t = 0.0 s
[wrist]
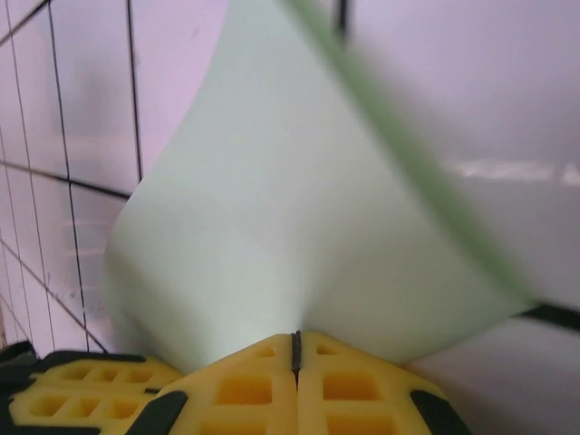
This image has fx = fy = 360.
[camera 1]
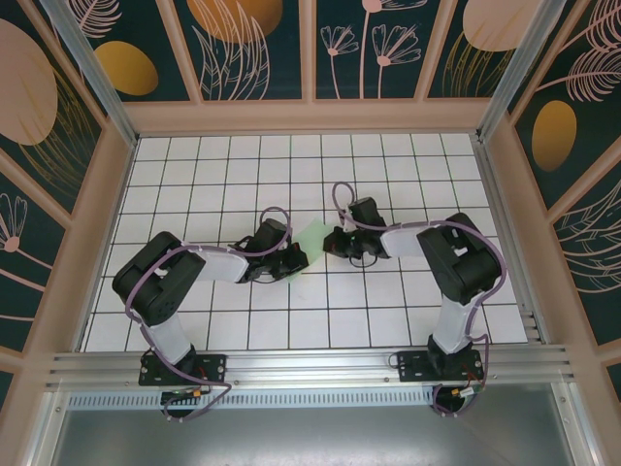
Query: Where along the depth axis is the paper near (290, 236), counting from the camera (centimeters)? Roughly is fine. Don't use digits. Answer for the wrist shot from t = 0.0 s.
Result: Nine centimetres
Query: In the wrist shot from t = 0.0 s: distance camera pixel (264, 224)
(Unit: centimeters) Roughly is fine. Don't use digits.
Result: Ten centimetres
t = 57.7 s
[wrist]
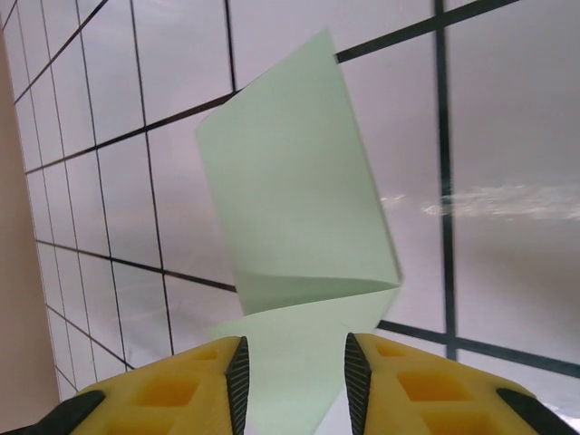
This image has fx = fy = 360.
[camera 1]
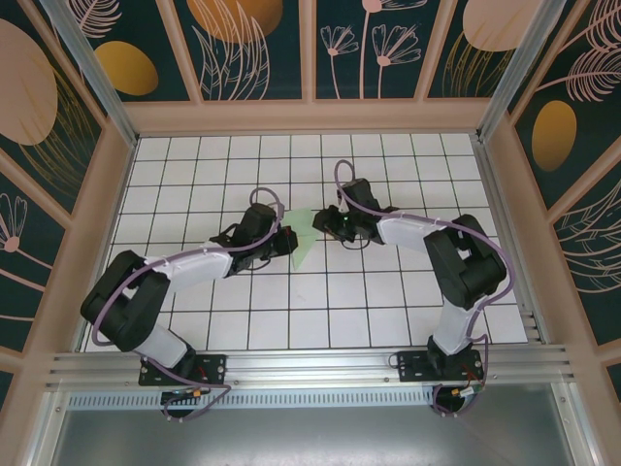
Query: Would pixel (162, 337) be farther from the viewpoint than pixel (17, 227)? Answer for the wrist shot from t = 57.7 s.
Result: No
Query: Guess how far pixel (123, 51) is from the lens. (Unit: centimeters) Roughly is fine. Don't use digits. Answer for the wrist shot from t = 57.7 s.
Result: Twenty-five centimetres
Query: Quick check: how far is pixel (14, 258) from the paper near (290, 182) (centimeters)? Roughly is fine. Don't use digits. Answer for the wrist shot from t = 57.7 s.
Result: Fifty-seven centimetres
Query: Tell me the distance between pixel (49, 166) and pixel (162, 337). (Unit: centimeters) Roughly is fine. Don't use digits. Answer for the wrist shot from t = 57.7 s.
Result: Twenty-nine centimetres
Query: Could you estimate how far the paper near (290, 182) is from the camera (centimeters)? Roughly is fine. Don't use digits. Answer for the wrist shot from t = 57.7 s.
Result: Sixteen centimetres
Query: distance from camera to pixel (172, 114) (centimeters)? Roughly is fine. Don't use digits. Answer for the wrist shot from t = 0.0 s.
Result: Twelve centimetres
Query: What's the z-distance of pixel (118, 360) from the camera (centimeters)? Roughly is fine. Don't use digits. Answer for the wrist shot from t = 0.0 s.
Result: Fifteen centimetres
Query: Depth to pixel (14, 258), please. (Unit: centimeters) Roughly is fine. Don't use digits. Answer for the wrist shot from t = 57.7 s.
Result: Fifty-four centimetres
